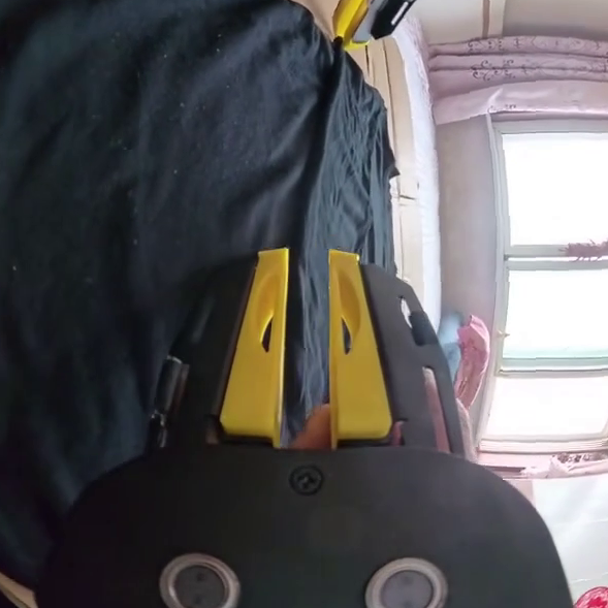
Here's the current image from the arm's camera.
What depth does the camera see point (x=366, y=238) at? 413mm
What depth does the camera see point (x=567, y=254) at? 1755mm
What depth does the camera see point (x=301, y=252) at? 239mm
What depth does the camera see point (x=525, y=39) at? 1074mm
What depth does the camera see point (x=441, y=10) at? 996mm
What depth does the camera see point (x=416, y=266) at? 848mm
